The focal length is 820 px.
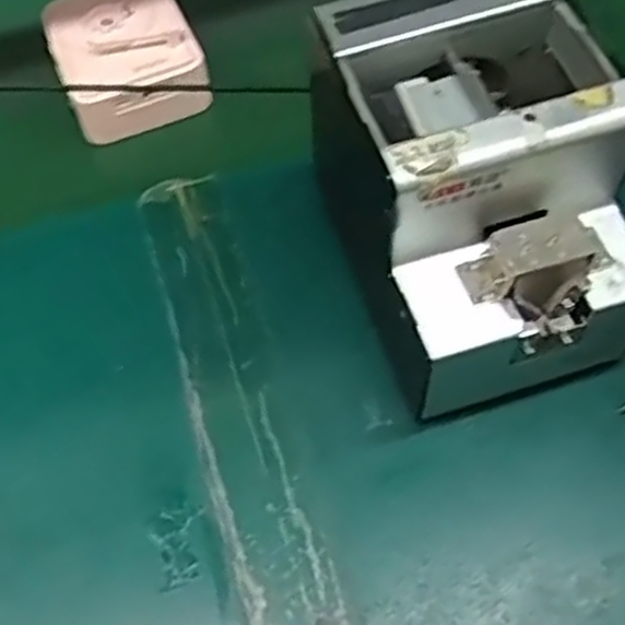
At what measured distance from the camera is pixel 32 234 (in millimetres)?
548

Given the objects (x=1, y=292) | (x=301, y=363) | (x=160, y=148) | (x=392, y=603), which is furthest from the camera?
(x=160, y=148)

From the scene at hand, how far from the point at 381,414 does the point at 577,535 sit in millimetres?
118

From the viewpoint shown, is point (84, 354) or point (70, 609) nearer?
point (70, 609)

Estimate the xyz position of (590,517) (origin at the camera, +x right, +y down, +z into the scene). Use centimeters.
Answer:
(14.2, 10.5, 42.8)

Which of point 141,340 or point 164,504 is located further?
point 141,340

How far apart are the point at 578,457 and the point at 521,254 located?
12.8cm

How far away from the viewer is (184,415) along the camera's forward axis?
18.47 inches

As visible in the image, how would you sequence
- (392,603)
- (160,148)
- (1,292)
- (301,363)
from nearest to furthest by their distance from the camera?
(392,603)
(301,363)
(1,292)
(160,148)

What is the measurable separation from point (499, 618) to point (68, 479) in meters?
0.240

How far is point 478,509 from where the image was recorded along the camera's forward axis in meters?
0.434

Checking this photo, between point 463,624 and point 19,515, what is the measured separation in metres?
0.241

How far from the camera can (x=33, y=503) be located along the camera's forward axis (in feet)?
1.468

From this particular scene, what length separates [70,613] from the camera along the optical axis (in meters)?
0.413

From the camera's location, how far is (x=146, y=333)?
1.641 feet

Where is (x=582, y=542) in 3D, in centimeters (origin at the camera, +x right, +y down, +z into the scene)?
(13.7, 11.6, 42.2)

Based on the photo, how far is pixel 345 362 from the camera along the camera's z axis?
47.7 centimetres

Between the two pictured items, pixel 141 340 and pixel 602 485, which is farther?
pixel 141 340

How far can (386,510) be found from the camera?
437mm

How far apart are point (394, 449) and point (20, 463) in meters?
0.211

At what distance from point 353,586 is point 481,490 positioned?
0.280ft

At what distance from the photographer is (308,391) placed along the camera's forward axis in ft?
1.537

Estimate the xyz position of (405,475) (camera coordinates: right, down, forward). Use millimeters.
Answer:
(50, 88, 447)
